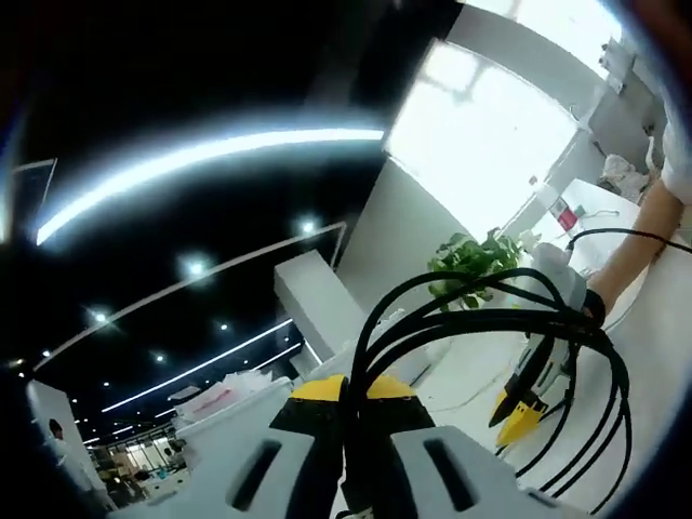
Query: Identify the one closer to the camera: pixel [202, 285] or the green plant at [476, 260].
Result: green plant at [476, 260]
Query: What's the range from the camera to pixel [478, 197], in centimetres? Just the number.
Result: 217.2
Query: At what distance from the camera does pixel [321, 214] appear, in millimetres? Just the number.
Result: 3319
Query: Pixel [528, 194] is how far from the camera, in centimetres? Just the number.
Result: 170.3
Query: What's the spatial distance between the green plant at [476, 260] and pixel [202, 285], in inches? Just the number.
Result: 132.7
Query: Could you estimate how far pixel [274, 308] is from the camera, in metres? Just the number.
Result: 4.474
